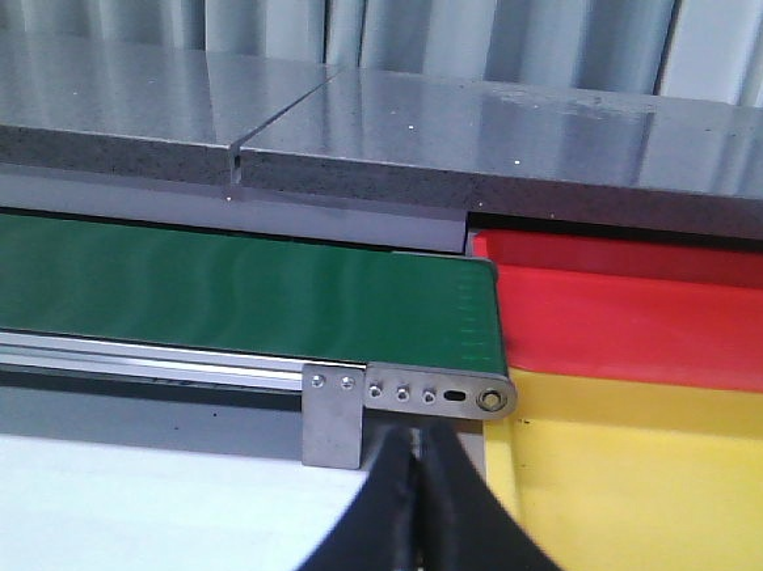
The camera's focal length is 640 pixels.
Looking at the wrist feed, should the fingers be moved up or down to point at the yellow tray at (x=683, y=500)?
Down.
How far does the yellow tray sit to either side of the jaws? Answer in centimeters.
14.4 cm to the right.
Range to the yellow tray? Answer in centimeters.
About 36.2 cm.
